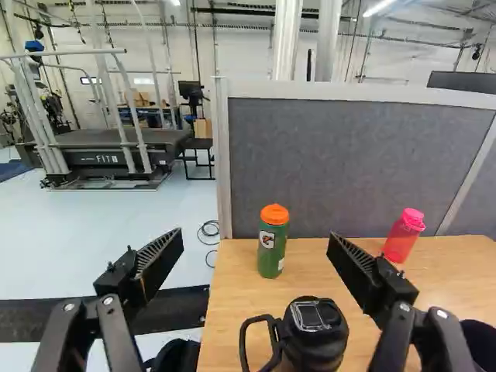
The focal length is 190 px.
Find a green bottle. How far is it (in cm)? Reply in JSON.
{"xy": [271, 247], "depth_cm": 45.6}
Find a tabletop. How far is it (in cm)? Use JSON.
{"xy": [232, 325], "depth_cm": 40.1}
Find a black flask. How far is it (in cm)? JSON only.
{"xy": [310, 333], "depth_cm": 17.7}
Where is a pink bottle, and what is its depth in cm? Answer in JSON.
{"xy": [405, 235], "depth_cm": 52.7}
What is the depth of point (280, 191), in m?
0.602
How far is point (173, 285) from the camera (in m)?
1.222
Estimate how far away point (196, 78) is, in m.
4.746
